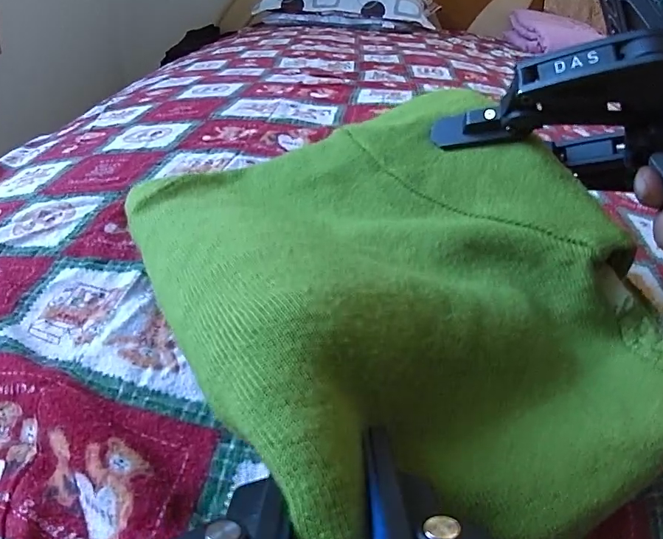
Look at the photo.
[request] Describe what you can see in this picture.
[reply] A green knitted piece of clothing is held between two black grippers above a bed with a red, white and green patterned cover, with a folded pink cloth further back.
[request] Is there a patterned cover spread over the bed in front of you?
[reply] Yes, there is.
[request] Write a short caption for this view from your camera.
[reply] Two black grippers holding a green knitted garment over a patterned bedspread.
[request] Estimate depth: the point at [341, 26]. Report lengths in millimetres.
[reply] 1341 mm
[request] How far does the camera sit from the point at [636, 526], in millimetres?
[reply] 133 mm
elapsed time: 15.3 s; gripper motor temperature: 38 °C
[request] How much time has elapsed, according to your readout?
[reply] The elapsed time is 15.3 s.
